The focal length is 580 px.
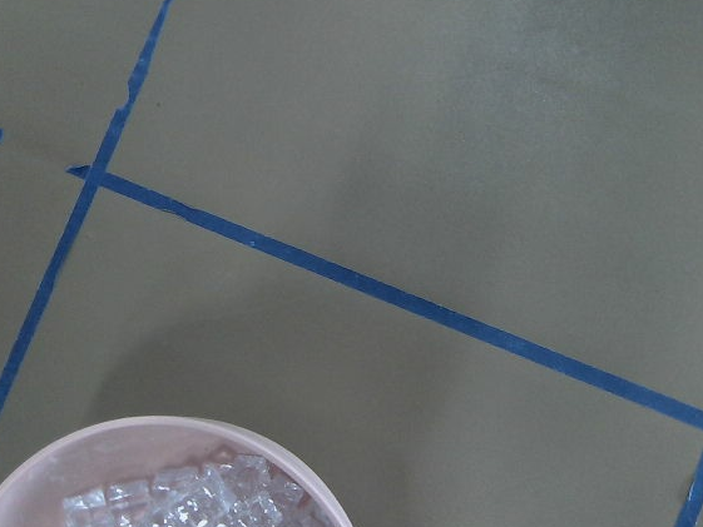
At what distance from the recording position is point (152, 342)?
0.363m

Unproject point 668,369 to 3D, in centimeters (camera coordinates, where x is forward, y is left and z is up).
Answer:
(32.5, -18.0, -6.1)

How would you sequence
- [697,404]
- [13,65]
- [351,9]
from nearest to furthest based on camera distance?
1. [697,404]
2. [351,9]
3. [13,65]

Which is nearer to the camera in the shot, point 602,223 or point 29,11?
point 602,223

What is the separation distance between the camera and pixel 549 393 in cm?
33.2

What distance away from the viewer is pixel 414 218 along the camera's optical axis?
1.147 ft

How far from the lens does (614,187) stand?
1.105ft

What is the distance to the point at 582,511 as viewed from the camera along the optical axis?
1.066 ft

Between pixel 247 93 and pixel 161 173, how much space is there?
0.075m

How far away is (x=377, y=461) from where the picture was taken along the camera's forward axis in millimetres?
341

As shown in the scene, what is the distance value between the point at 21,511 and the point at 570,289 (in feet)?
1.024

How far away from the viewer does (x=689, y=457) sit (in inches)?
12.61

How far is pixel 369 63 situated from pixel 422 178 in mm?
81

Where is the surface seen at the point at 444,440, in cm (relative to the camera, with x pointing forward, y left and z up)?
(33.7, -5.4, -10.3)

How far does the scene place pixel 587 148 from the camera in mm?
340

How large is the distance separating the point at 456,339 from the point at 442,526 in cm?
10.7

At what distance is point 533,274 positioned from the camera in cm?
33.9

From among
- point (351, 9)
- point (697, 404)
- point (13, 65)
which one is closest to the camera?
point (697, 404)

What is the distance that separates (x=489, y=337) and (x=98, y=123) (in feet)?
0.926

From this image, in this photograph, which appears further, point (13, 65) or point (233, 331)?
point (13, 65)

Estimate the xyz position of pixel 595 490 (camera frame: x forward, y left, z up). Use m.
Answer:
(0.325, -0.138, -0.128)

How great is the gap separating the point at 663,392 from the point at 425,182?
0.598 feet

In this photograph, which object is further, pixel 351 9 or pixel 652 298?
pixel 351 9
